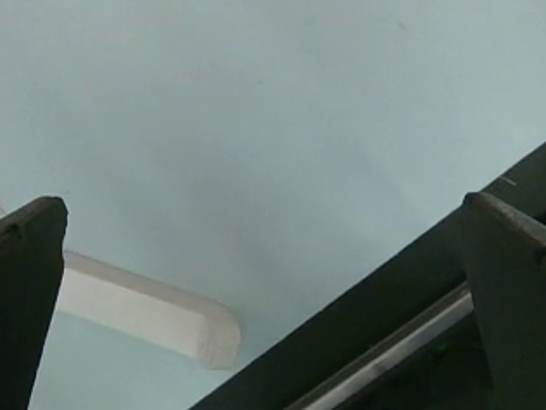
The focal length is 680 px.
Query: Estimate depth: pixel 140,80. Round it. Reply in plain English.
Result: Estimated at 39 centimetres.
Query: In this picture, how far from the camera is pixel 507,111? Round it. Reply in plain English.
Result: Its depth is about 35 centimetres.
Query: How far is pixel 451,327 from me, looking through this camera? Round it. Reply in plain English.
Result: Looks like 39 centimetres.
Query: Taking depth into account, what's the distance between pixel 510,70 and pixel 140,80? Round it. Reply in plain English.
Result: My estimate is 21 centimetres.
